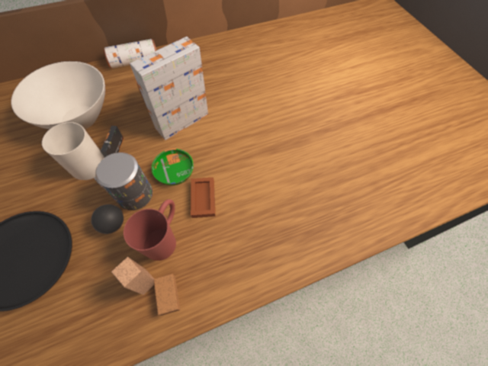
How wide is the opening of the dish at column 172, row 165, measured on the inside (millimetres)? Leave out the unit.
86
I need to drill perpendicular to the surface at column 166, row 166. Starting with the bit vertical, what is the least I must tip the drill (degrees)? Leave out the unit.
0
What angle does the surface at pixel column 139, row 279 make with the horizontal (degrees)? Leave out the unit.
90
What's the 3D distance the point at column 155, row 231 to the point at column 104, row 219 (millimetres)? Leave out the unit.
95
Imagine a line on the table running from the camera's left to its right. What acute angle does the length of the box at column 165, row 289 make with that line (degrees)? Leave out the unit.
74
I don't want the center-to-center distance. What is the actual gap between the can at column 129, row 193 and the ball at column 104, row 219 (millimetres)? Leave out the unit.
7
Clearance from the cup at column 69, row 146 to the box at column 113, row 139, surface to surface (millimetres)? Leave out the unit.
6
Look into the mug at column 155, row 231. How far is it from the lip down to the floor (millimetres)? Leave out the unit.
91
